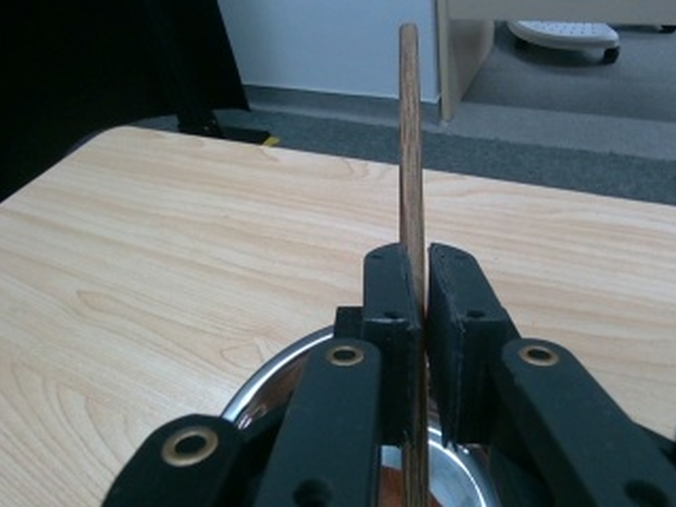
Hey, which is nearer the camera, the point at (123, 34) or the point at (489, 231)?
the point at (489, 231)
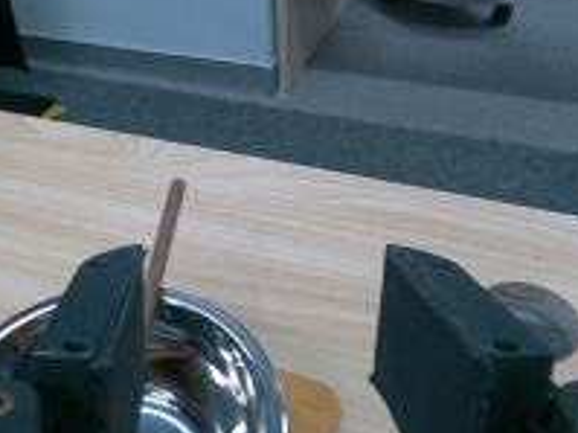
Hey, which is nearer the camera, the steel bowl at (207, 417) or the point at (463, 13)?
the steel bowl at (207, 417)
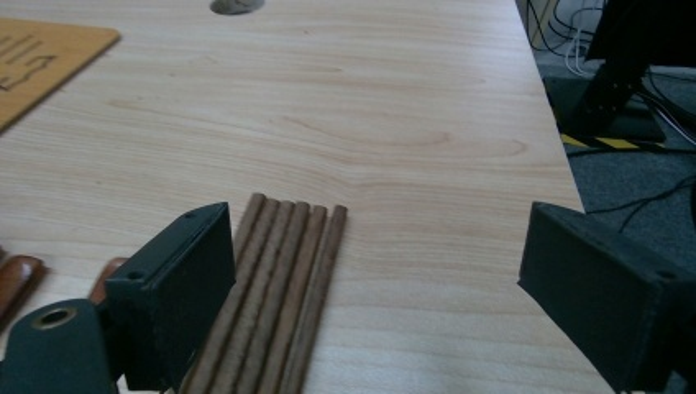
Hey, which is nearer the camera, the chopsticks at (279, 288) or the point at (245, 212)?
the chopsticks at (279, 288)
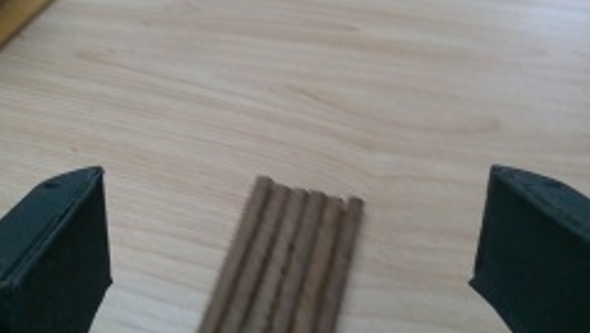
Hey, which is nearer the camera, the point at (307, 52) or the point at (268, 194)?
the point at (268, 194)
